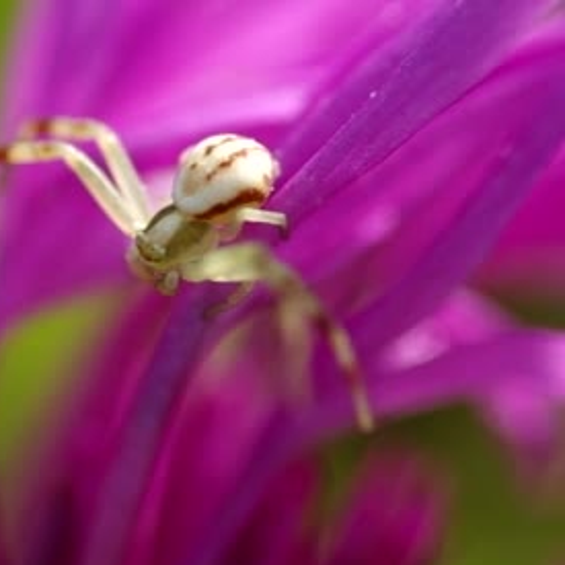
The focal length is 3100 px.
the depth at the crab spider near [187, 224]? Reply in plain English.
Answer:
I'd say 86 mm.
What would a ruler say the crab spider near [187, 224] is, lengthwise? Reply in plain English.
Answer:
I'd put the crab spider near [187, 224] at 12 mm.
